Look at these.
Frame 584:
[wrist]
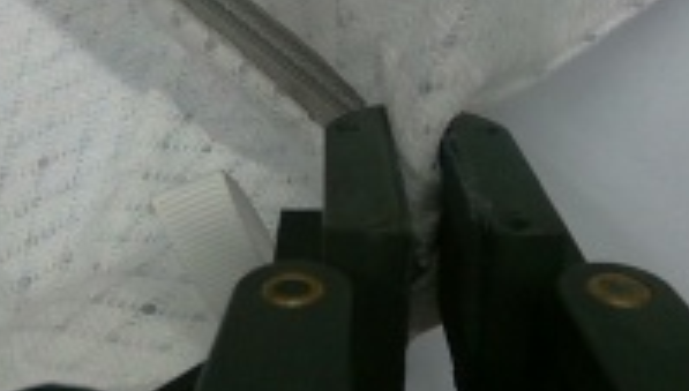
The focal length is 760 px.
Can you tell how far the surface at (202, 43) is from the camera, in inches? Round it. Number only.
6
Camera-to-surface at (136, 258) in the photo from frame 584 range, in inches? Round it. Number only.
6
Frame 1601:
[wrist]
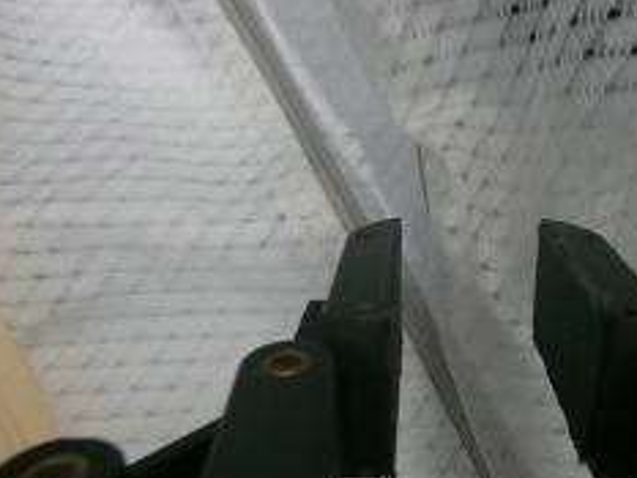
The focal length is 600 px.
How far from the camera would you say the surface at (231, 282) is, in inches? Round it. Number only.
6
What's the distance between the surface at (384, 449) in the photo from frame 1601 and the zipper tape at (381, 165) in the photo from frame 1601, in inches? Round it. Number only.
3
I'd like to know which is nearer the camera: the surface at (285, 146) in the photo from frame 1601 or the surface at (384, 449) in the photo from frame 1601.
surface at (384, 449) in the photo from frame 1601
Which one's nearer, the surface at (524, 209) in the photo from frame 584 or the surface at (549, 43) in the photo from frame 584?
surface at (524, 209) in the photo from frame 584
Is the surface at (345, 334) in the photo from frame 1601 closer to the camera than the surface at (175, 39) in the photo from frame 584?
Yes
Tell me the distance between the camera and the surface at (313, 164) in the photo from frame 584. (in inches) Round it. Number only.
6
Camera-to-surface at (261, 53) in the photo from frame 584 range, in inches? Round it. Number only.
6
